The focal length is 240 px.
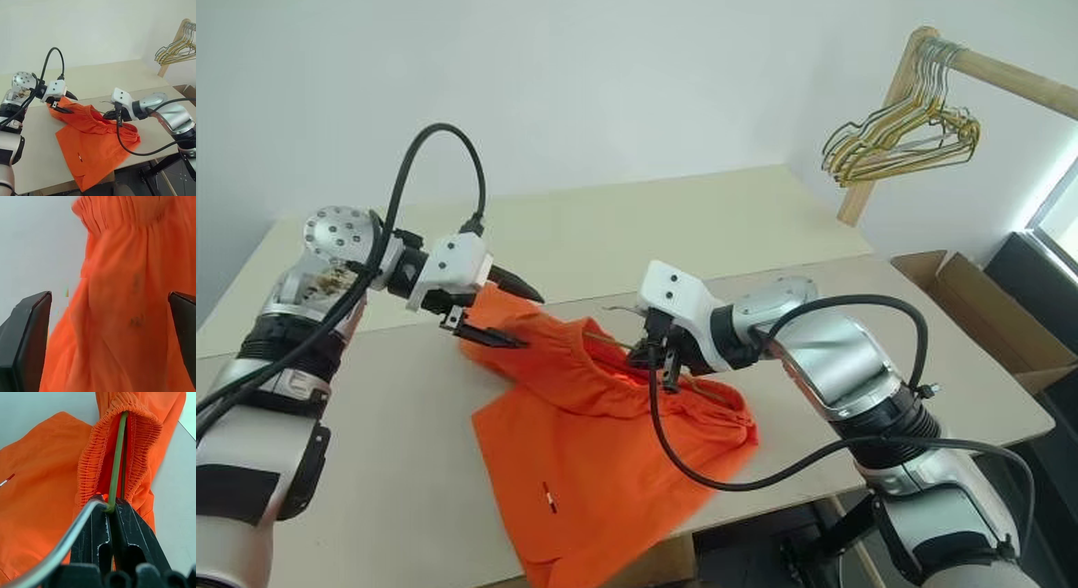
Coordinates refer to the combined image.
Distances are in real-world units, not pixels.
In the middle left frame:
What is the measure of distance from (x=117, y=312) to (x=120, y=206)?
0.140 ft

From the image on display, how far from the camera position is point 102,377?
4.06 inches

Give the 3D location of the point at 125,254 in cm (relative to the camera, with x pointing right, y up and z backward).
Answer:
(1.1, 1.6, -9.5)

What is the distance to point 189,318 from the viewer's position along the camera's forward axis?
8.6 centimetres

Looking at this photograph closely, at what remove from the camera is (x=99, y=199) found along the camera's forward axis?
0.10 m

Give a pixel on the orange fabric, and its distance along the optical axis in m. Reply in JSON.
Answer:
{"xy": [130, 323], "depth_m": 0.098}

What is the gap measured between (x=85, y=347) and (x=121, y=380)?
0.067 feet

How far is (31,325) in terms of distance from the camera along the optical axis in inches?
2.87

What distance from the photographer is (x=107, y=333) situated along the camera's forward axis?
0.10 m

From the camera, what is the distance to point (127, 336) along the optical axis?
97 millimetres

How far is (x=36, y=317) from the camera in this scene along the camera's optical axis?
7.7 centimetres

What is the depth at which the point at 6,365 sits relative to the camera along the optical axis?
6.1cm

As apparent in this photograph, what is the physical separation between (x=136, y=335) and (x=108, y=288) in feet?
0.07

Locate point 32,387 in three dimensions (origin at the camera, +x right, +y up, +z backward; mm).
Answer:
(-20, -29, -73)

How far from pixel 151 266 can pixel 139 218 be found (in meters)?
0.02
